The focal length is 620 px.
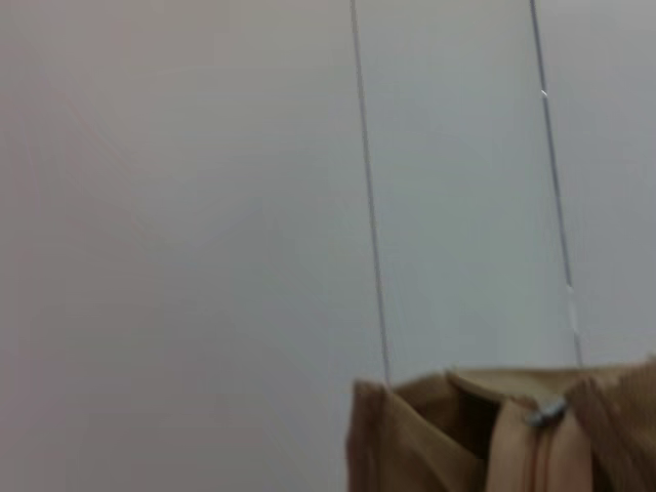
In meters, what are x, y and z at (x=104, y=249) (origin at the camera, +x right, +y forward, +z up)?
(-0.141, 0.409, -0.001)

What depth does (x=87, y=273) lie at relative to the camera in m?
0.40

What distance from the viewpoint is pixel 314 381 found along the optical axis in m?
0.52

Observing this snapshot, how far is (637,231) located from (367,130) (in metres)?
0.37

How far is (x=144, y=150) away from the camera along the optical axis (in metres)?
0.44

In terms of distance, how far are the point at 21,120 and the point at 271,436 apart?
11.09 inches

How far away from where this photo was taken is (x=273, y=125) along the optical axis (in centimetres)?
52.3

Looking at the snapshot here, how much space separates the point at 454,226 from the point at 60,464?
46.0 centimetres

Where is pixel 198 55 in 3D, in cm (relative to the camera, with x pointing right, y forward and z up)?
(-9.3, 47.7, 14.7)

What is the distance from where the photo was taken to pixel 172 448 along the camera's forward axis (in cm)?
42.6

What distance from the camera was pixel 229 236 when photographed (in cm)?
47.8

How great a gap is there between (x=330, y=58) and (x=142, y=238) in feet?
0.87

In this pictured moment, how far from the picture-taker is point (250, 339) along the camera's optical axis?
481mm

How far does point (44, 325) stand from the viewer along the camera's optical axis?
0.38m

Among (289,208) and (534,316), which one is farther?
(534,316)

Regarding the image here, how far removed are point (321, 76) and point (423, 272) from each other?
220mm

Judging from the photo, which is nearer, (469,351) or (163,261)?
(163,261)

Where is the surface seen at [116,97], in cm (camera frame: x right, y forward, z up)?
(-13.9, 42.6, 10.2)

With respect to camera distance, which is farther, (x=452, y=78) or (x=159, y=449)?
(x=452, y=78)

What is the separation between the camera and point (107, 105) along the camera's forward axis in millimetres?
421

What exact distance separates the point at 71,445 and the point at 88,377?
0.04 m
